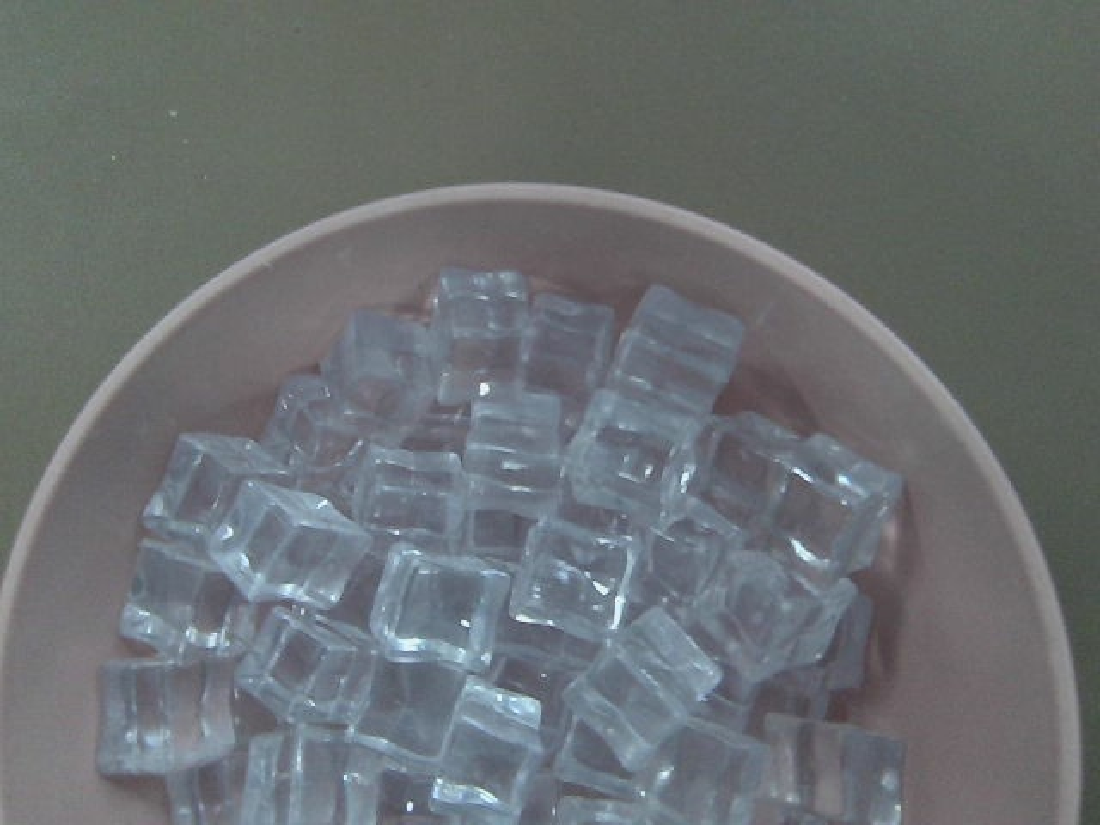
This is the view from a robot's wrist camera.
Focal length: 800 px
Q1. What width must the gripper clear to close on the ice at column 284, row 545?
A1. 0.03 m

